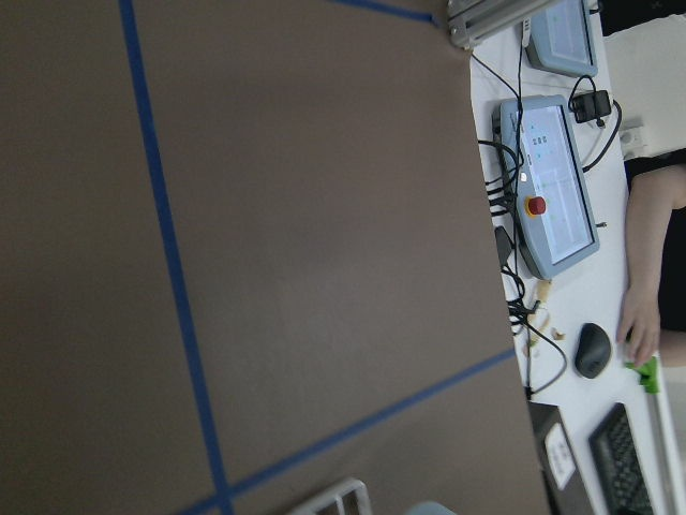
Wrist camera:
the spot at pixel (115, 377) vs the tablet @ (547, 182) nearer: The spot at pixel (115, 377).
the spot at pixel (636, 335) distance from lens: 104.5 centimetres.
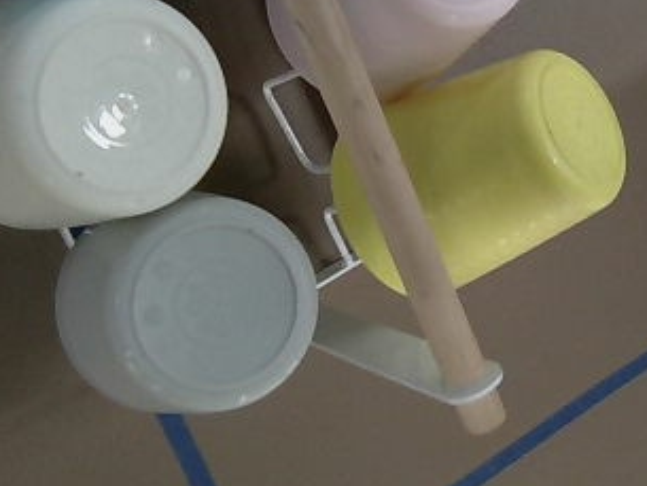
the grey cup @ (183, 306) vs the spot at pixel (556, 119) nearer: The grey cup @ (183, 306).
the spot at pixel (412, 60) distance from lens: 31.1 centimetres.
